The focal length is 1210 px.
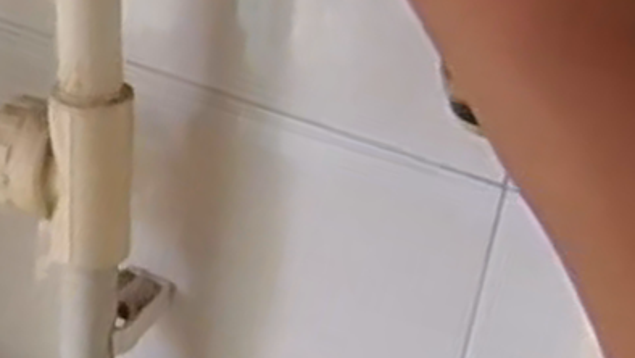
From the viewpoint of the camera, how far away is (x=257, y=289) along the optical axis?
441mm

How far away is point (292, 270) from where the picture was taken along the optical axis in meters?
0.431

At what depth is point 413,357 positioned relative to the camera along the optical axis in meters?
0.422

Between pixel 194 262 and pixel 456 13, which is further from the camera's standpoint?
pixel 194 262

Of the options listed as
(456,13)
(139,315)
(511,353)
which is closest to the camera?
(456,13)

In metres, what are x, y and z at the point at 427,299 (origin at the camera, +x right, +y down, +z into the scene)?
(0.035, 0.039, 0.407)

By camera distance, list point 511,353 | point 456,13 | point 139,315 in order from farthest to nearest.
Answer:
point 139,315, point 511,353, point 456,13

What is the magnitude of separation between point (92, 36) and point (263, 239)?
10.2cm

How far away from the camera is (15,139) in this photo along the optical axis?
1.282 feet

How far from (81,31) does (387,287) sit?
0.133 meters

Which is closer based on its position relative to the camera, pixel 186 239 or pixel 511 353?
pixel 511 353

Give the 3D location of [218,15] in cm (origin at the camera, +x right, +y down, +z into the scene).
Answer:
(-3.3, -5.4, 40.3)

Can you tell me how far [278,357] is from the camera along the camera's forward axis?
17.68 inches

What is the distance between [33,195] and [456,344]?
0.148 metres

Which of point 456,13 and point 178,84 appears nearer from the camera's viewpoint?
point 456,13

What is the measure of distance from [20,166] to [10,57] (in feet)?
0.263

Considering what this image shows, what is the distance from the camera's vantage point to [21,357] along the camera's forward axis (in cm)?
52.6

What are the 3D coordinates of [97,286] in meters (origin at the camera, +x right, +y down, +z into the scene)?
(-0.076, 0.037, 0.413)

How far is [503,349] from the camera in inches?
15.78

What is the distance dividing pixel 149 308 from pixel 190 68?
9.2 cm

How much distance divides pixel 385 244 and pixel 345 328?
1.59 inches

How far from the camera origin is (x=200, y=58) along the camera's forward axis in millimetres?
411

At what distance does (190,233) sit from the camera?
44.7 cm
